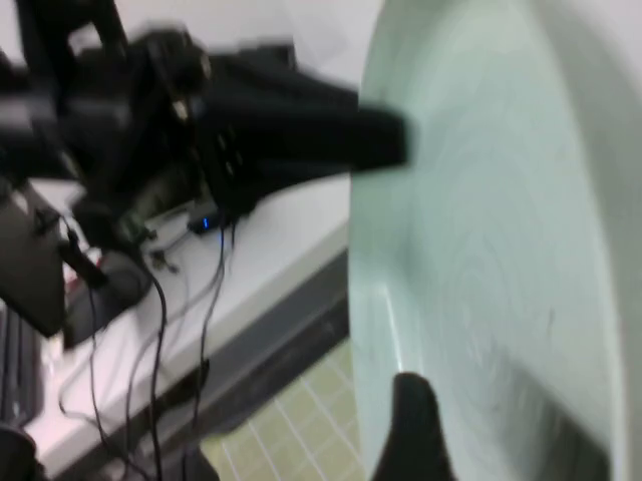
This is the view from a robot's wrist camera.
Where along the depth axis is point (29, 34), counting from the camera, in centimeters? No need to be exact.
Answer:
20
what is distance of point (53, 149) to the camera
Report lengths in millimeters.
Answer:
210
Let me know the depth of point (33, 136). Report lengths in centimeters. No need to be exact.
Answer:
21
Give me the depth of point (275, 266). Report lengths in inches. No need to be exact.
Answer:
28
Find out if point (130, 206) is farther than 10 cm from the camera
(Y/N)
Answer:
Y.
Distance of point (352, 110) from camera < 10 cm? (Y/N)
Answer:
N.
